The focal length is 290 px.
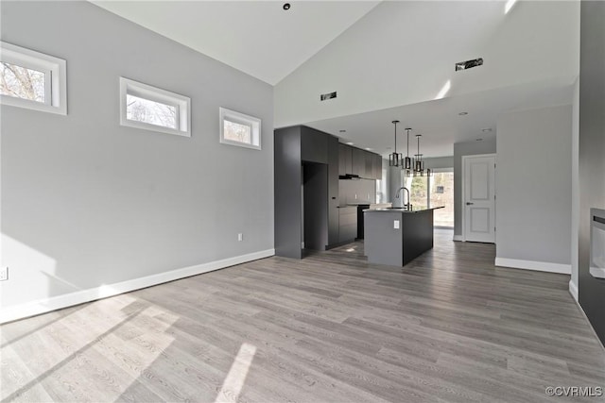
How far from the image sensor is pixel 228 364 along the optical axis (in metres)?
2.01

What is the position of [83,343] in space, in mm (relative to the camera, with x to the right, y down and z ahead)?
(-1742, 1129, 2348)

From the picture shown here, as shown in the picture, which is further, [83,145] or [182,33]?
[182,33]

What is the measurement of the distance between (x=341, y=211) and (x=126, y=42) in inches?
198

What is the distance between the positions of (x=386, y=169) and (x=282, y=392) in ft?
34.2

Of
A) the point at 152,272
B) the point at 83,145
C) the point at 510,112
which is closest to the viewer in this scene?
the point at 83,145

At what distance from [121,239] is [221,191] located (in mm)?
1626

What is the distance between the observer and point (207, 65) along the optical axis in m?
4.61

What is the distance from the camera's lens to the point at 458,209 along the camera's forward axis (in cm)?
753

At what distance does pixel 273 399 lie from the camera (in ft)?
5.42

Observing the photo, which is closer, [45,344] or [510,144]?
[45,344]

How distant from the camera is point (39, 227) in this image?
9.68 ft

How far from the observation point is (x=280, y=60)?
205 inches

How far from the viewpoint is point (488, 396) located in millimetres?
1647

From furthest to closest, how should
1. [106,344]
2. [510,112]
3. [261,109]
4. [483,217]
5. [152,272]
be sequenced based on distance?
[483,217], [261,109], [510,112], [152,272], [106,344]

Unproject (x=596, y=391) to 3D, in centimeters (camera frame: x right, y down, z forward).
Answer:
(168, 109, 169)

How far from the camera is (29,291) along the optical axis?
2.90 metres

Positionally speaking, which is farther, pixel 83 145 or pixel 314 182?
pixel 314 182

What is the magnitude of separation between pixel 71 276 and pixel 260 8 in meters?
4.10

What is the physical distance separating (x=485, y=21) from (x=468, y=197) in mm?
4612

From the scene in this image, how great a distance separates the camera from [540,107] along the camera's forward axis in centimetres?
438

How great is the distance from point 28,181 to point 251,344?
2.69 m

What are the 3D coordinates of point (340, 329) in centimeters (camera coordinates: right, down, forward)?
(33, 110, 252)
